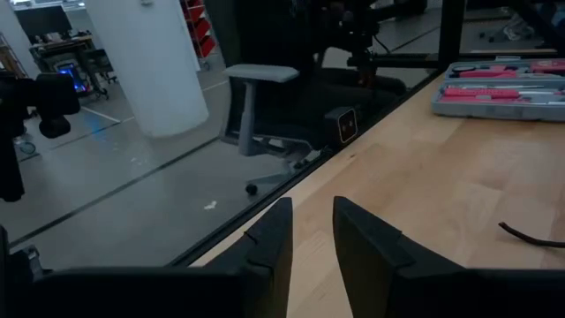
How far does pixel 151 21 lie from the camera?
6.434 ft

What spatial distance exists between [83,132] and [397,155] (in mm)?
3494

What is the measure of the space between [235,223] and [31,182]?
9.016 ft

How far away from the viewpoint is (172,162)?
2137 millimetres

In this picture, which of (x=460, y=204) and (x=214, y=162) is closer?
(x=460, y=204)

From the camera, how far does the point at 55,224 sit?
1.693 meters

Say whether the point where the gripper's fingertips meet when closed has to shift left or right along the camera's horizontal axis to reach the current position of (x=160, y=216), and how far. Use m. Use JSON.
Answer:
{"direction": "left", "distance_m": 0.700}

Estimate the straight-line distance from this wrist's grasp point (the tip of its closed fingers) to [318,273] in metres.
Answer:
0.170

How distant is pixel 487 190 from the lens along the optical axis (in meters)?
0.308

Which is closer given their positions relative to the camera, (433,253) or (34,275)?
(433,253)

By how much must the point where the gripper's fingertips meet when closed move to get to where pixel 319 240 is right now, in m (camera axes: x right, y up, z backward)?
(0.024, -0.062, -0.180)

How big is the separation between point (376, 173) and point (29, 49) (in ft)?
13.915

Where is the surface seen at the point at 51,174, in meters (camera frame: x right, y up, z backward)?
(-1.913, -0.115, -2.323)

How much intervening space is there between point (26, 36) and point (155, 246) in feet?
10.971

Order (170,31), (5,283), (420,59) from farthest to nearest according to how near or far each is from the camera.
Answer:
1. (170,31)
2. (420,59)
3. (5,283)

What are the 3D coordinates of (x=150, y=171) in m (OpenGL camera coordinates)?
(-0.971, -0.082, -2.059)

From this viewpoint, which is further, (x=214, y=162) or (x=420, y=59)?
(x=214, y=162)

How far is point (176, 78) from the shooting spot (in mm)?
2231

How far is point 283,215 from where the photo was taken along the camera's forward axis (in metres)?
0.088

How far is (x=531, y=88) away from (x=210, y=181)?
161.2 cm

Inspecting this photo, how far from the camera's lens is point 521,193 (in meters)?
0.295

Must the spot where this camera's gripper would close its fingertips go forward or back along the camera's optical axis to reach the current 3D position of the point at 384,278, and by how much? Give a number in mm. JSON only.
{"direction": "back", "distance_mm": 46}

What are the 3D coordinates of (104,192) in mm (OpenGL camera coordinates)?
(-1219, -214, -1920)

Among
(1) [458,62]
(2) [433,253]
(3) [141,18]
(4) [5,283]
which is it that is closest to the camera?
(2) [433,253]

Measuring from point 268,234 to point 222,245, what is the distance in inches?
9.90

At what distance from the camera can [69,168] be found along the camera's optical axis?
7.759ft

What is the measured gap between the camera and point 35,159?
2678mm
